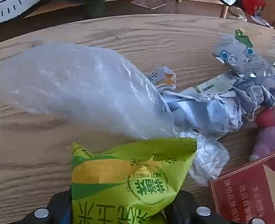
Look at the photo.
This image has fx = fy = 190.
[request] whats closer to the camera the green popcorn bag near <129, 200> or the red cigarette carton near <272, 197>
[reply] green popcorn bag
[request] What's the length of the vector from the red cigarette carton near <272, 197> to the green popcorn bag near <129, 200>? Report lengths in cm. Roughly is fine. Number only.
[reply] 10
[request] Tell me whether pixel <258, 12> is closer to the camera than pixel <91, 210>. (yes/no)
[reply] No.
[request] If you stretched a string from pixel <211, 54> straight to pixel <260, 79>, how long would it be? Report lengths in cm. Roughly is fine. Number only.
[reply] 9
